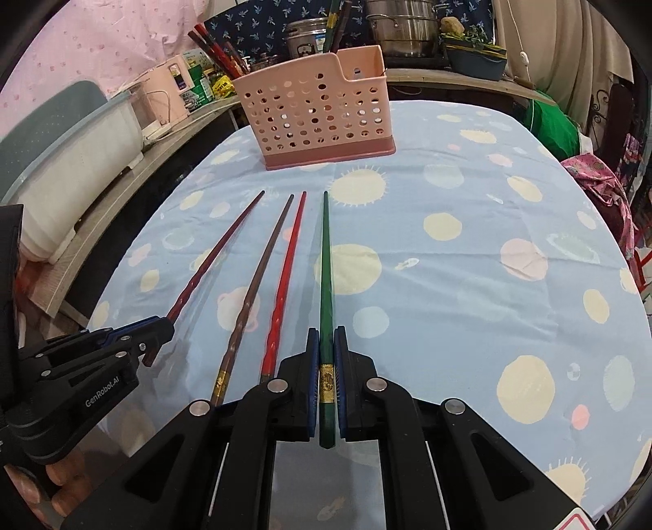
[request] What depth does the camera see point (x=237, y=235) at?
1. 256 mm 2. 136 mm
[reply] 1.
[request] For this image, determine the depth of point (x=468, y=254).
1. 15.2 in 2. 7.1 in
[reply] 2.
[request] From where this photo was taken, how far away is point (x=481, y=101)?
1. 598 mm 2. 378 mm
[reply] 1.
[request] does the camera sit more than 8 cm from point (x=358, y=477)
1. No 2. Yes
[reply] 2.
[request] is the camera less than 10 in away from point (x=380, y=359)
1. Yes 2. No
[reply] 1.
